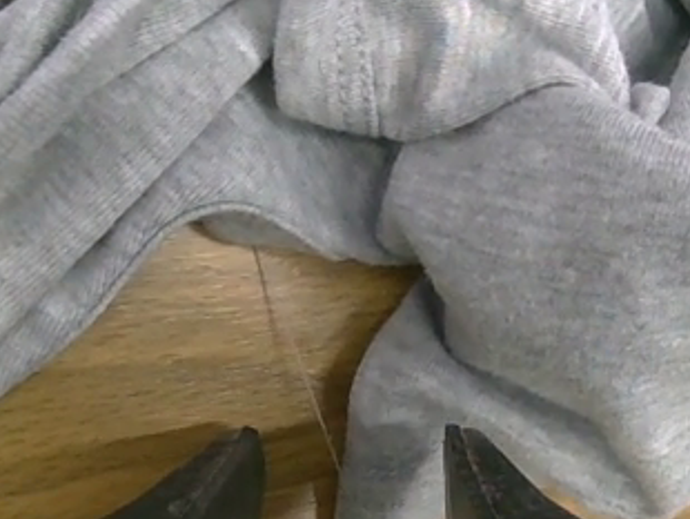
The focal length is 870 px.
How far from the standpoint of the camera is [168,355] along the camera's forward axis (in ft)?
0.475

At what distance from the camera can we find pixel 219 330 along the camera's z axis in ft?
0.486

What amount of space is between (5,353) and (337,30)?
67 millimetres

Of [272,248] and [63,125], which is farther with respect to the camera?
[272,248]

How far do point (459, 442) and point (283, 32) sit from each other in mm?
65

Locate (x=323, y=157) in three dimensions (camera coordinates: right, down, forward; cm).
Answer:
(-0.3, -1.6, 14.4)

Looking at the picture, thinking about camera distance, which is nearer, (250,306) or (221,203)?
(221,203)

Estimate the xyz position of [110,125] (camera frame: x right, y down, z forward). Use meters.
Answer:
(-0.033, -0.018, 0.125)

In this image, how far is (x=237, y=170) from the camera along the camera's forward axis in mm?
132

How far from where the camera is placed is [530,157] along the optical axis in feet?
0.413

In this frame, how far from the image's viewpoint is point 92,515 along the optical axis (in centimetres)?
14.1

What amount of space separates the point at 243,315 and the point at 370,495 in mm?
39

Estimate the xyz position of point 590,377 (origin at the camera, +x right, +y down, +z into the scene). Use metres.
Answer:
(0.035, 0.017, 0.122)

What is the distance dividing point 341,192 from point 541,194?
3.6 centimetres

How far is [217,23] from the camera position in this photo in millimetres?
130

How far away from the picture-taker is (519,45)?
133 mm

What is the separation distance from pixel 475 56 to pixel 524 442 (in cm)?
6.2

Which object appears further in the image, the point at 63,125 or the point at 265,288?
the point at 265,288

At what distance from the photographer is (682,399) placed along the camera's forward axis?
122mm

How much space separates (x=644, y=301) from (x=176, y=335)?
7.5 centimetres

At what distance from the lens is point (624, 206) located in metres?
0.116
